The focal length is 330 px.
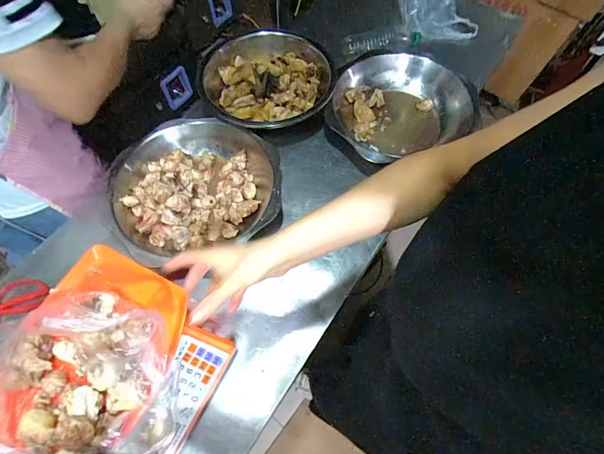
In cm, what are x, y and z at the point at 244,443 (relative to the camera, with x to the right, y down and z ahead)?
(-9.6, 36.1, 54.5)

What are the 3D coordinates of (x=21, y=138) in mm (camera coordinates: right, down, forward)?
(-502, -158, 585)

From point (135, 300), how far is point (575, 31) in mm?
2075

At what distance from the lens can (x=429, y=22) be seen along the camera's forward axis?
101.8 centimetres

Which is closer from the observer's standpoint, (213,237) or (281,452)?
(213,237)

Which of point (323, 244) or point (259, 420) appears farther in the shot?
point (259, 420)

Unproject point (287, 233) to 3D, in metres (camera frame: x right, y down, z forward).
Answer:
(-0.017, 0.008, 0.375)

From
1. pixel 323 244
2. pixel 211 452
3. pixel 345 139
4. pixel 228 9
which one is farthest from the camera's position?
pixel 228 9

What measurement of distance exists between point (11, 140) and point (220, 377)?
552mm

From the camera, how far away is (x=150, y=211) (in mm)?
680

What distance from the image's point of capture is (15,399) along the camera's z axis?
457 millimetres

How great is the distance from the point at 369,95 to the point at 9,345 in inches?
34.68

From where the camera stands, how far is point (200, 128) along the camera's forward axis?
769 mm

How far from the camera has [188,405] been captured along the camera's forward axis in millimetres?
528

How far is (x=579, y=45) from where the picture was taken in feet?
5.060

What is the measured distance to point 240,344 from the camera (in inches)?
23.77

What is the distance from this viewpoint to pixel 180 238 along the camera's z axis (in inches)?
25.61

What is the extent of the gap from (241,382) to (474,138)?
0.517 metres

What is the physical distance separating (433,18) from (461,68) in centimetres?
18.3

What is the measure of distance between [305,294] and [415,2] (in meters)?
0.977

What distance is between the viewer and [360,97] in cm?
86.2

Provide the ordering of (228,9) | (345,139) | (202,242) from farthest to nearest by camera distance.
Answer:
1. (228,9)
2. (345,139)
3. (202,242)

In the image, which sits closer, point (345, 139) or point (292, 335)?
point (292, 335)
